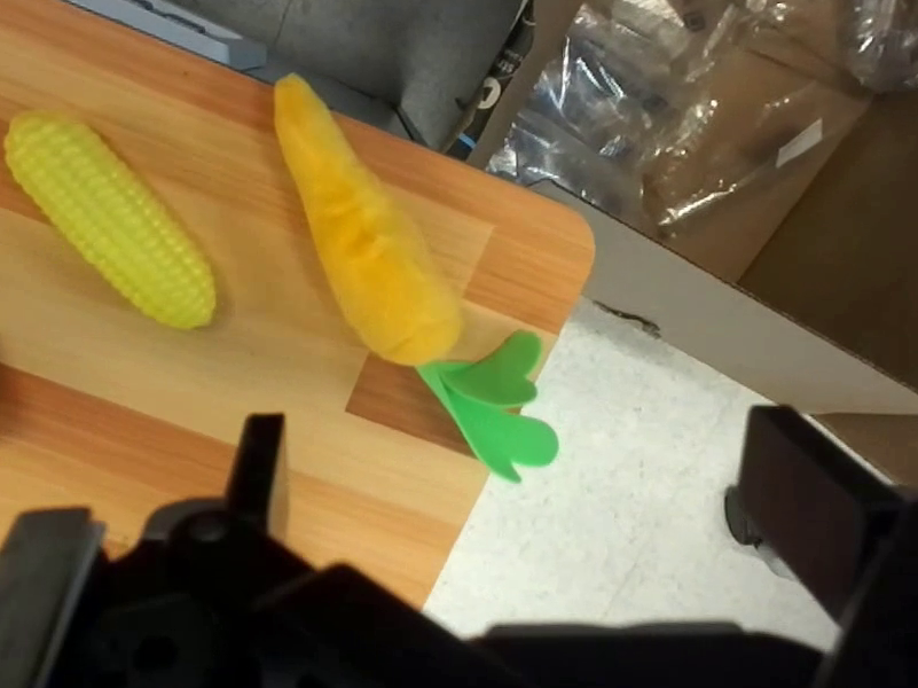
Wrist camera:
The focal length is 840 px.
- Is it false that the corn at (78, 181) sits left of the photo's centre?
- no
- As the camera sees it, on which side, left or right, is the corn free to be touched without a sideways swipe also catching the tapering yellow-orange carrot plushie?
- left
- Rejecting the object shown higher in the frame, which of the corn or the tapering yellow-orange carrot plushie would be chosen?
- the tapering yellow-orange carrot plushie
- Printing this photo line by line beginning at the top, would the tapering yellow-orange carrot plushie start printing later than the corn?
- yes
